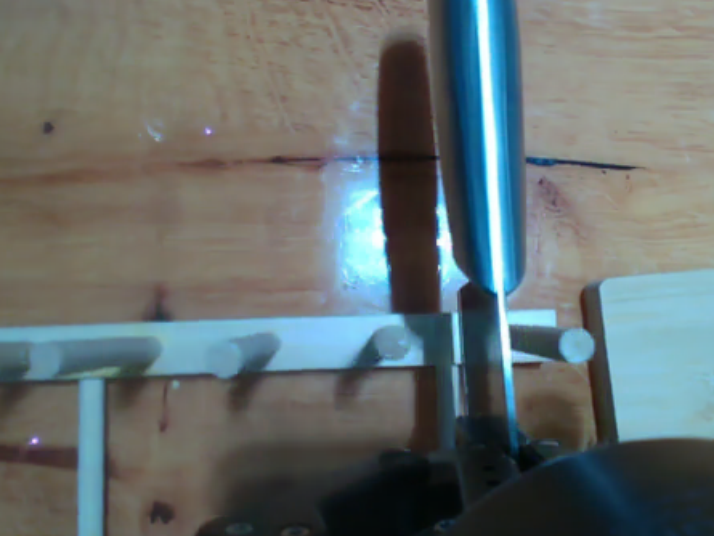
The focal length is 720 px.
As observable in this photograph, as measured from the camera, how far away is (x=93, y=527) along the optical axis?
273mm

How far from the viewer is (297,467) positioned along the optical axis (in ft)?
0.91

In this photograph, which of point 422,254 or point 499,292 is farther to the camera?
point 422,254

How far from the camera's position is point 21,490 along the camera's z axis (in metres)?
0.28

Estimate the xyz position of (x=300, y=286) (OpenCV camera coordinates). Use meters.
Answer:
(-0.022, 0.007, 0.284)

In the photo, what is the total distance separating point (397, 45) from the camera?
29.4 centimetres

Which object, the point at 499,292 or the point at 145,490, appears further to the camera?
the point at 145,490

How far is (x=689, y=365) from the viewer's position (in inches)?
10.46

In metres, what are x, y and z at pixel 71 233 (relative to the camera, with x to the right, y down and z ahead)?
(-0.111, -0.013, 0.284)

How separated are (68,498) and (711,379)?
9.55 inches

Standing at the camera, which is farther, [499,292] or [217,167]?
[217,167]

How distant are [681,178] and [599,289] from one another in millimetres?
63

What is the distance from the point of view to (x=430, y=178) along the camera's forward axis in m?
0.29

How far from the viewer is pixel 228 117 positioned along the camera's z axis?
290mm

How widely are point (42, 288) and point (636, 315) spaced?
225mm

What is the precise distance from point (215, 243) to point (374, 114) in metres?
0.08

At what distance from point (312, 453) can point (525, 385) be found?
0.09 m

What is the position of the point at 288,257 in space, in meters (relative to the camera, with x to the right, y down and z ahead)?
(-0.027, -0.004, 0.285)

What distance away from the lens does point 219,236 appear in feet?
0.94

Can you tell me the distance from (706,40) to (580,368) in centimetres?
14.4

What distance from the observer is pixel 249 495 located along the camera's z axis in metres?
0.28

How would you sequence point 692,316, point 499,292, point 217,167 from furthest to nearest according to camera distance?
point 217,167
point 692,316
point 499,292

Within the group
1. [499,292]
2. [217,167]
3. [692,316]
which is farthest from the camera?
[217,167]
